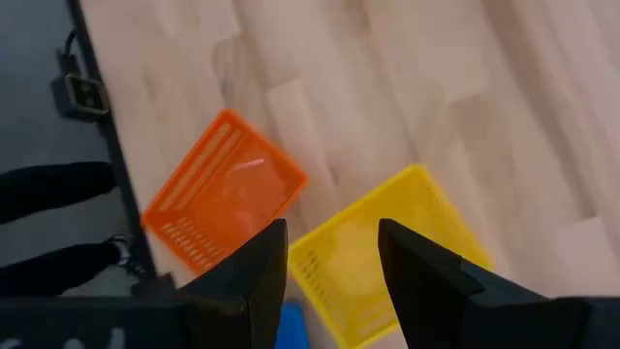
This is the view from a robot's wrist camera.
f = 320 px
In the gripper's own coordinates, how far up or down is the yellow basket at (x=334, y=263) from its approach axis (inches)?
6.1 down
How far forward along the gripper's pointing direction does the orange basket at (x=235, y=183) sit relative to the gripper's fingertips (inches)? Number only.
9.7
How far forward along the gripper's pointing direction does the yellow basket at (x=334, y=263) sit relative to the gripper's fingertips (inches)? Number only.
7.6
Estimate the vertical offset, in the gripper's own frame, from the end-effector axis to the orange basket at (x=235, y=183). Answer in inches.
3.2 down
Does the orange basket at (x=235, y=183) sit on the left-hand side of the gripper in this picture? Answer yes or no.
Yes.
